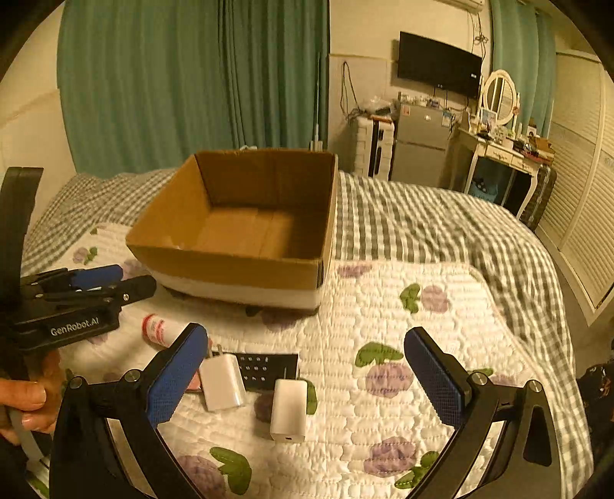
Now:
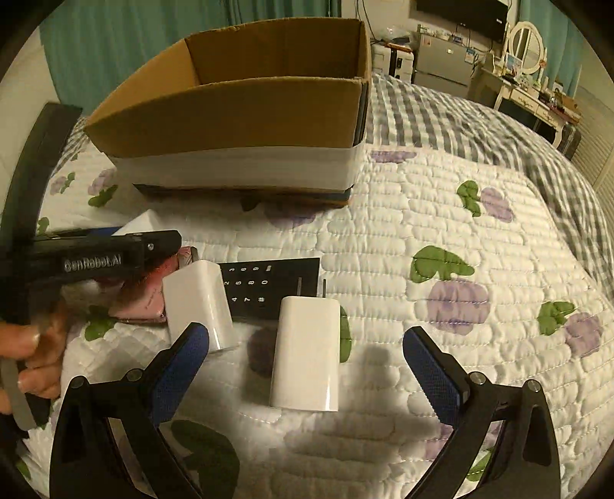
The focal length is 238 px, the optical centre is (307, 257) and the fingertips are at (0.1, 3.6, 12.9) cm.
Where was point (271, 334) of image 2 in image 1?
[269, 398]
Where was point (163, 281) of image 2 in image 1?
[200, 367]
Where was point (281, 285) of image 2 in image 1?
[274, 370]
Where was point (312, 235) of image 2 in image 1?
[293, 336]
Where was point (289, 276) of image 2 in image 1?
[279, 364]
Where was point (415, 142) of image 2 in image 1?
[373, 254]
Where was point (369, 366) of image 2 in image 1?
[328, 416]
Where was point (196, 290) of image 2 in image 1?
[222, 372]
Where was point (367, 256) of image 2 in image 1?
[328, 351]
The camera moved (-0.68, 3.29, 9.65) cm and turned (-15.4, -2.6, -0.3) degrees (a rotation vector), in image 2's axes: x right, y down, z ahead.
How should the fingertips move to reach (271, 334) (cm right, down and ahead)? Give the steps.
Match in image 1: (269, 398)
Lens distortion: too large to triangulate
Depth by eye ≈ 13.4 cm
Right of the camera ≈ -2.1 cm
Down from the camera ≈ 4.5 cm
From the fingertips = (right, down, depth) - fingertips = (-2.1, 4.5, 13.4) - (0.1, 3.6, 12.9) = (-2.2, 0.9, 0.5) cm
Would the fingertips close on that exact spot? maybe
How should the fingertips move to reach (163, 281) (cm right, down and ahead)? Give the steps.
Match in image 1: (200, 367)
Lens distortion: large, but it mostly cancels out here
Corrected for the turn = (200, 367) rotated by (15.4, 2.6, 0.3) degrees = (220, 295)
Shift in x = 220 - 163 = 57 px
Pixels from centre = 220 - 307 = -87 px
Depth = (focal length * move right - pixels from centre * move ahead) / shift = (238 * (-0.68) - (-87) * 9.65) / 57 = (-161.84 - (-839.55)) / 57 = 677.71 / 57 = 11.9 cm
Right of the camera ≈ -8.3 cm
Down from the camera ≈ 1.4 cm
From the fingertips = (right, down, depth) - fingertips = (-8.3, 1.4, 11.9) - (0.1, 3.6, 12.9) = (-8.4, -2.2, -1.0) cm
Would the fingertips close on that exact spot? no
